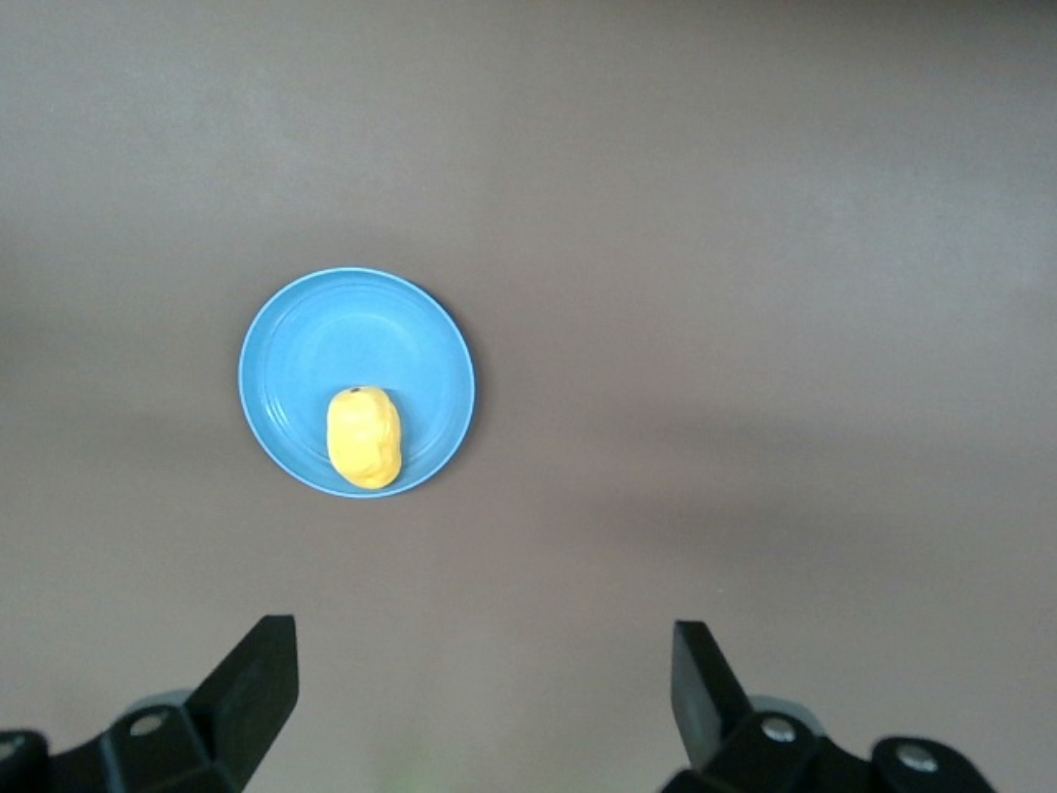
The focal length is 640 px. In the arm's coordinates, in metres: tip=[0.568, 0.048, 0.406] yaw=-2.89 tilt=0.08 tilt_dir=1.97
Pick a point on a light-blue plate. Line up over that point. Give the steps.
Light-blue plate: at (339, 329)
Where the gripper would land: (509, 376)
Offset right in the picture ~ -0.145 m
Offset up in the picture ~ 0.043 m
Picture right, in the arm's axes = (cos(yaw), sin(yaw)) = (cos(-2.89), sin(-2.89)) = (-0.969, -0.249)
Picture up, in the arm's axes = (-sin(yaw), cos(yaw)) = (0.249, -0.969)
Move = offset right * picture right + offset up * picture up = -0.145 * (-0.969, -0.249) + 0.043 * (0.249, -0.969) = (0.151, -0.006) m
New position = tip + move = (0.568, 0.048) + (0.151, -0.006) = (0.719, 0.042) m
Distance to move = sqrt(0.151**2 + (-0.006)**2) = 0.151 m
Already lined up (within 0.02 m)? 0.151 >= 0.02, so no
